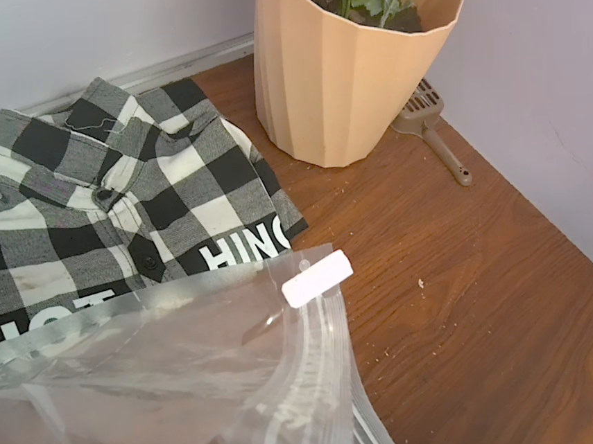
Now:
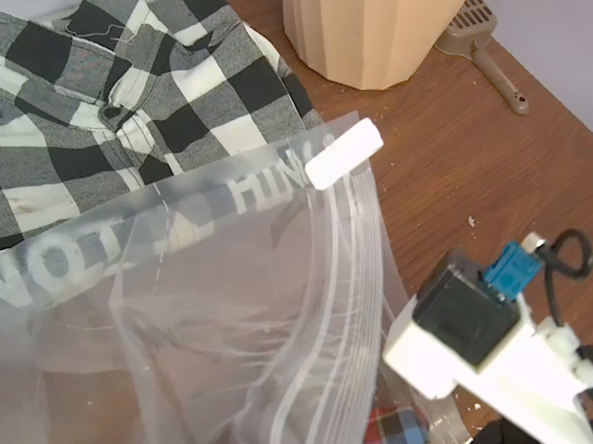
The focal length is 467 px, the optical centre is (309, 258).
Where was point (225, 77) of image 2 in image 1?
[203, 163]
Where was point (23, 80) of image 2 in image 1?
[26, 168]
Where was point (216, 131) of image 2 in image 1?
[196, 211]
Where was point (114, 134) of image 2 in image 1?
[106, 214]
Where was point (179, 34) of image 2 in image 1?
[163, 124]
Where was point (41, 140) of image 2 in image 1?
[42, 222]
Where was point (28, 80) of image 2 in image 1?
[31, 169]
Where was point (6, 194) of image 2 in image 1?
[12, 273]
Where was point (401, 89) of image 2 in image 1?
[360, 165]
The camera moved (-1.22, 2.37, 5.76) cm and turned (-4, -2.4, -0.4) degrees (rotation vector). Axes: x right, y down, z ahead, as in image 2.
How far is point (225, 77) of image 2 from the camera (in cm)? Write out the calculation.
Match in image 1: (203, 163)
Lens distortion: small, but non-square pixels can throw off triangulation
Estimated depth ≈ 39.5 cm
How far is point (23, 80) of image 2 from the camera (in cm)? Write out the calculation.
Match in image 1: (26, 168)
Lens distortion: small, but non-square pixels can throw off triangulation
Estimated depth ≈ 36.4 cm
